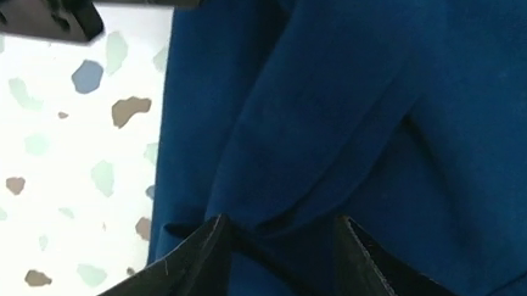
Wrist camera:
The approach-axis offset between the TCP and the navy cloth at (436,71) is 2.7 centimetres.
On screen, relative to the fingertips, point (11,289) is lower.
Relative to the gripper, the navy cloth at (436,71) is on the right.
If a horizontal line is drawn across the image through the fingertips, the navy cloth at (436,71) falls above it.
